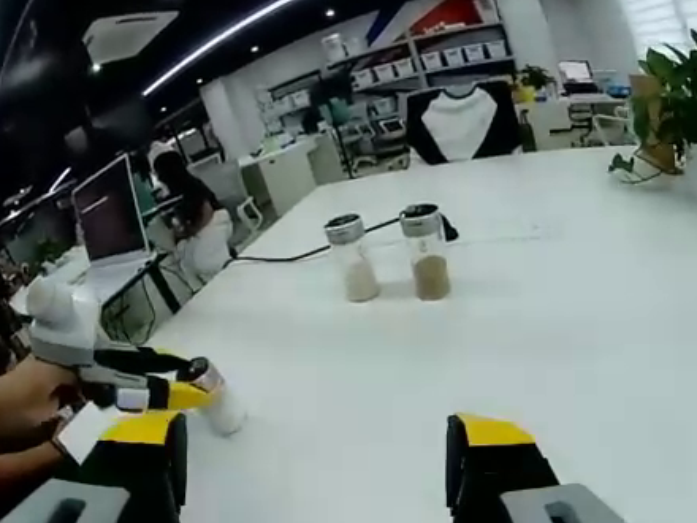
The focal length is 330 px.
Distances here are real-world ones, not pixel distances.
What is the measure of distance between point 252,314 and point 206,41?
479.3 cm

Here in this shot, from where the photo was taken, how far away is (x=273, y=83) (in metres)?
5.189

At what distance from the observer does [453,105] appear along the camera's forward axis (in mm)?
1115

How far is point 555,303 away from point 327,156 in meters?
4.001

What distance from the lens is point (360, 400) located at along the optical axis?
33.1 cm

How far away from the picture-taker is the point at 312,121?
5.339m

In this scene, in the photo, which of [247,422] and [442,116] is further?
[442,116]

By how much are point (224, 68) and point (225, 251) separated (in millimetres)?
4829

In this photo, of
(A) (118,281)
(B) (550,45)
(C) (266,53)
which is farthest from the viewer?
(C) (266,53)

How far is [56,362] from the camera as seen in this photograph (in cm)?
19.4

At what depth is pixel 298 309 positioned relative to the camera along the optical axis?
52.8 centimetres

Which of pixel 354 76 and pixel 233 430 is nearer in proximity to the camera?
pixel 233 430

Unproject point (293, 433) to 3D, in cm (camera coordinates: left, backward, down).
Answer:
(5.4, -30.9, 17.8)

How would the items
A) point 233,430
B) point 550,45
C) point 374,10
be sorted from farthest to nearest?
point 374,10 → point 550,45 → point 233,430

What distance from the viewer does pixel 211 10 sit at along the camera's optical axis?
2.997 meters

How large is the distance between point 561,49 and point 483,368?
506.3cm

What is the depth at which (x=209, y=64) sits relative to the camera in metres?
4.826

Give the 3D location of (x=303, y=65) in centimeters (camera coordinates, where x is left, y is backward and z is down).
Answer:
(68.6, -487.8, -329.7)

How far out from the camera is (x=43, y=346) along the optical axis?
186 millimetres

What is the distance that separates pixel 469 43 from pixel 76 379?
519.0 centimetres

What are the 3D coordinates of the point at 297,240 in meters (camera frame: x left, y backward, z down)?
(0.127, -0.816, -0.053)

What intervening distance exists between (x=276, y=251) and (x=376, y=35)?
5.022 m

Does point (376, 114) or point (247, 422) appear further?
point (376, 114)
